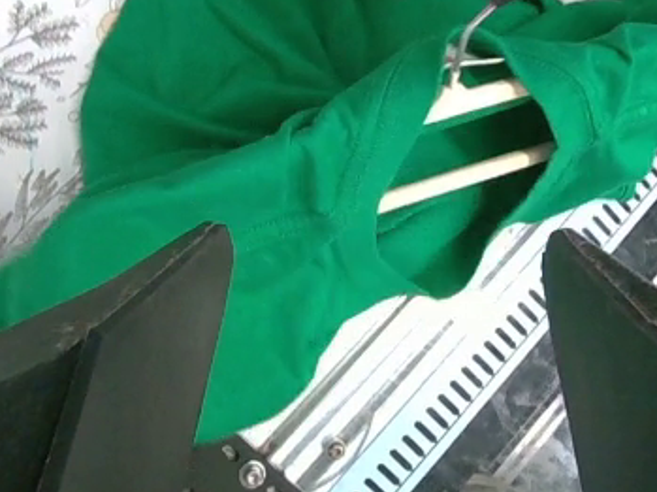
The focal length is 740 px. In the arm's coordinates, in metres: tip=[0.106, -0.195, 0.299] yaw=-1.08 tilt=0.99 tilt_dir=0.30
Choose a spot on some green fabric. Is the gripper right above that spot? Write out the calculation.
Green fabric: pixel (268, 76)
Where the gripper would land: (276, 226)
Error right in the picture ~ 0.009 m
Error up in the picture ~ 0.083 m
Picture right, in the arm's axes = (cos(yaw), sin(yaw)) = (cos(-1.08), sin(-1.08)) = (0.471, -0.882)
Picture up, in the arm's axes = (-sin(yaw), cos(yaw)) = (0.882, 0.471)
Move = error right * picture right + error up * picture up = 0.009 * (0.471, -0.882) + 0.083 * (0.882, 0.471) = (0.077, 0.031) m
New position = tip + move = (0.106, -0.195) + (0.077, 0.031) = (0.183, -0.164) m
Length of the move = sqrt(0.077**2 + 0.031**2) = 0.083 m
Lined up (within 0.02 m)? 0.083 >= 0.02, so no
